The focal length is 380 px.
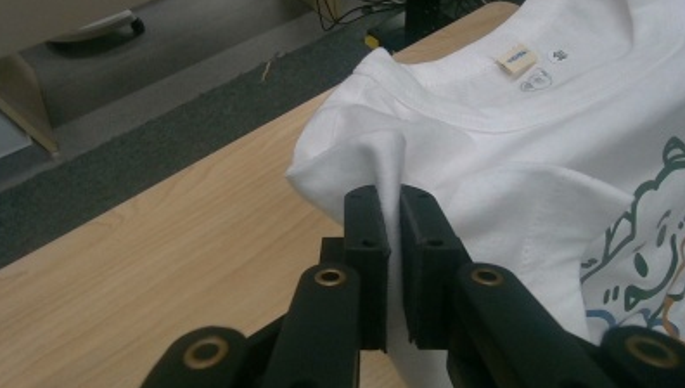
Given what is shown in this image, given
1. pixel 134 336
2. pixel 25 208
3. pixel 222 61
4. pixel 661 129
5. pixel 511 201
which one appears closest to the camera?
pixel 511 201

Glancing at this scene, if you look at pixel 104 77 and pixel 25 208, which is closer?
pixel 25 208

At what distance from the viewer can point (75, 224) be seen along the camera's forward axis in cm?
108.6

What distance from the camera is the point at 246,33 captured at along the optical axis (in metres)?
1.573

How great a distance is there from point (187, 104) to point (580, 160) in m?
1.410

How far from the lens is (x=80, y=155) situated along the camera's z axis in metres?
1.256

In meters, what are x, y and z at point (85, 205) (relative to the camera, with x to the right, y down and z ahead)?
(-0.766, 0.034, 1.123)

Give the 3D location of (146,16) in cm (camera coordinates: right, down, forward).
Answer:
(-91.1, -82.3, 174.8)

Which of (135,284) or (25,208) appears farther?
(25,208)

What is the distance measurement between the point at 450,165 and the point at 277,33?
160.3 cm

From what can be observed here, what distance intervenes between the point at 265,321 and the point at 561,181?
21.6cm

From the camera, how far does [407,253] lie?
3.40 inches

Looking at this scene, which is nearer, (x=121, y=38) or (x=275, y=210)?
(x=275, y=210)

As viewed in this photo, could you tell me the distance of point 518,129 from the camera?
125 millimetres

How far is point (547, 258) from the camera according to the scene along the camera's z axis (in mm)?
100

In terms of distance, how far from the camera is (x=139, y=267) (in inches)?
11.77

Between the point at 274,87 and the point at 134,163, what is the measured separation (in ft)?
1.732

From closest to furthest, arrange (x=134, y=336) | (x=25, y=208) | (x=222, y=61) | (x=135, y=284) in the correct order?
(x=134, y=336)
(x=135, y=284)
(x=25, y=208)
(x=222, y=61)

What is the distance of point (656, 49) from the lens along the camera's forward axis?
14.9 centimetres

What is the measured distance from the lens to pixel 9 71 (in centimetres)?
130.1

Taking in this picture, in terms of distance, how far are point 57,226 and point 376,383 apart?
120.2cm

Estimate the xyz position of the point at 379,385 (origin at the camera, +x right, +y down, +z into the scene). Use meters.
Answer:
(0.023, 0.119, 0.231)

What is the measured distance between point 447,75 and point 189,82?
1.449m
